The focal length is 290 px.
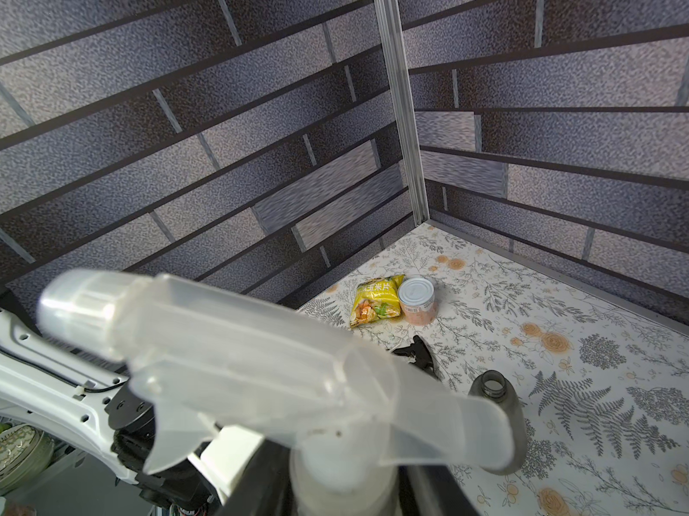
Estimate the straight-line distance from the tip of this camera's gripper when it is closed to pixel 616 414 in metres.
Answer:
0.51

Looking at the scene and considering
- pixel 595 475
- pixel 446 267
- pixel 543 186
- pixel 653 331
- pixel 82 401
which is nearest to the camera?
pixel 82 401

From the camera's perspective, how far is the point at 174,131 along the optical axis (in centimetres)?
53.9

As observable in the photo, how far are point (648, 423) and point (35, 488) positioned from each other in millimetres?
1089

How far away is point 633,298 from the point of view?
1.731 feet

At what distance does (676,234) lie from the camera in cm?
43.6

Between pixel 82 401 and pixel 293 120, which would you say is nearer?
pixel 82 401

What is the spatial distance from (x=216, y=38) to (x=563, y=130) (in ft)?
2.05

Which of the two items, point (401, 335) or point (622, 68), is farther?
point (401, 335)

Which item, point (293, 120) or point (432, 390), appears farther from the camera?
point (293, 120)

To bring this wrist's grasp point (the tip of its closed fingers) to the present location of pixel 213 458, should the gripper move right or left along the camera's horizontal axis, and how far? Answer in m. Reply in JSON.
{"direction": "left", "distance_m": 0.060}

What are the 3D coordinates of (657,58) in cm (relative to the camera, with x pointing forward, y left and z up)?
(36.9, -39.6, 23.6)

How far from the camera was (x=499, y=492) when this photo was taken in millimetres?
375

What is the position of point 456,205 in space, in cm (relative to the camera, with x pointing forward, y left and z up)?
(79.4, -30.7, 13.3)

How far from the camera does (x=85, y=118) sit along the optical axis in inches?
18.58

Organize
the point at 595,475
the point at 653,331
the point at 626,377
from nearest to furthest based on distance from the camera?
the point at 595,475 → the point at 626,377 → the point at 653,331

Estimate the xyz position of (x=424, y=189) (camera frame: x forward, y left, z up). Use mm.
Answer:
(873, -242, 192)

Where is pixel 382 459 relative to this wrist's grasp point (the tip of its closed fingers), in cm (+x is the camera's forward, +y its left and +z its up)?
(-3.3, -0.8, 1.1)

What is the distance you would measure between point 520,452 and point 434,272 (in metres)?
0.39

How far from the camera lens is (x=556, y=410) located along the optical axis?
423 millimetres

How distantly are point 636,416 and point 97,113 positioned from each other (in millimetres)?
914

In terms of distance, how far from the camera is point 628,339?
466 millimetres

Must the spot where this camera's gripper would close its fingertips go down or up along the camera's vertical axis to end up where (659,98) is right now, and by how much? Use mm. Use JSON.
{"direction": "up", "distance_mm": 248}

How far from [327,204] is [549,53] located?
50.6 centimetres

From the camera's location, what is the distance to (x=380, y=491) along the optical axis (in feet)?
0.21

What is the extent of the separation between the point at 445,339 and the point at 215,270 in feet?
1.73

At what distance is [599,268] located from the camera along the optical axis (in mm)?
555
